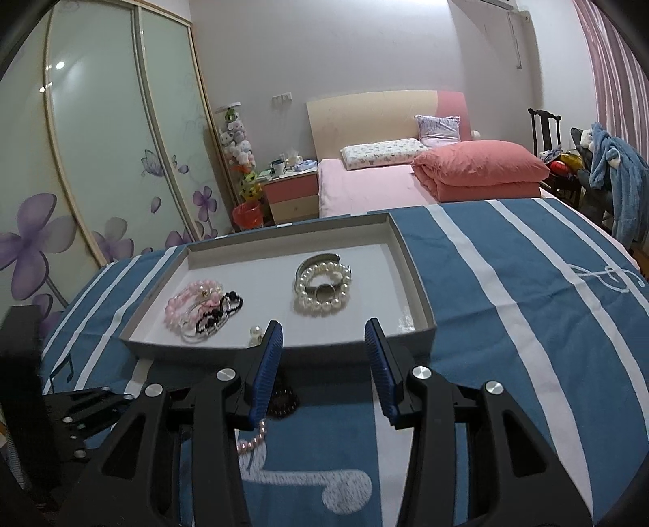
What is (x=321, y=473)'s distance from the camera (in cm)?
12.0

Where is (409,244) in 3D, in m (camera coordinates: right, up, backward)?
(0.112, 0.024, -0.315)

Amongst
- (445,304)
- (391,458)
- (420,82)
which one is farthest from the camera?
(420,82)

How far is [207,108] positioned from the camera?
1.760 metres

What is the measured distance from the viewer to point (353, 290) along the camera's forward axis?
0.263 m

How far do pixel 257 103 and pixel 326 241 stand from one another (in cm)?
208.8

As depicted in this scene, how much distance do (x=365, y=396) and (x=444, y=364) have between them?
67mm

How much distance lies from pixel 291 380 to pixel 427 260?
0.668 ft

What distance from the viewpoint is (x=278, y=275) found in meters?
0.310

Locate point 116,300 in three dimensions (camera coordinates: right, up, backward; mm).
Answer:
(-380, -69, -338)

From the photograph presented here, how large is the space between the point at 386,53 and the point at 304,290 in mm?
2305

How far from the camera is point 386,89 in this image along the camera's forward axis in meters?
1.735

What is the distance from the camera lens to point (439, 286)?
24.2 centimetres

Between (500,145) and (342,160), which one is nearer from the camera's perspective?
(500,145)

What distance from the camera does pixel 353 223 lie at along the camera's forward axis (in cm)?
33.9

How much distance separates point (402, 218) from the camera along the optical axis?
1.241 ft

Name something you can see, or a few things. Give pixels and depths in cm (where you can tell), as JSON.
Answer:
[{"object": "silver bangle", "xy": [322, 292]}, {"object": "cloth", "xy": [507, 324], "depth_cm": 18.0}, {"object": "bed", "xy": [365, 186], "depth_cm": 138.8}, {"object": "wardrobe", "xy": [102, 141]}, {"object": "grey shallow tray", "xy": [421, 301], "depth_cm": 20.0}, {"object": "pink pearl bracelet", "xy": [254, 440]}]

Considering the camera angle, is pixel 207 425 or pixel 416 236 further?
pixel 416 236
